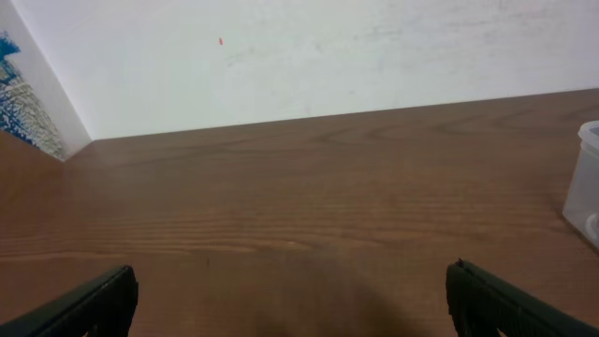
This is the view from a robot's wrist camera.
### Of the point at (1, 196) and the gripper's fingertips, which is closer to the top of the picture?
the point at (1, 196)

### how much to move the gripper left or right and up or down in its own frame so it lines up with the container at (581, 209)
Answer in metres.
right by 0.263, down by 0.086

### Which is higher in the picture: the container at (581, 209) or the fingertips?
the container at (581, 209)

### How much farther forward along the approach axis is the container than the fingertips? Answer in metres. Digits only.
0.167

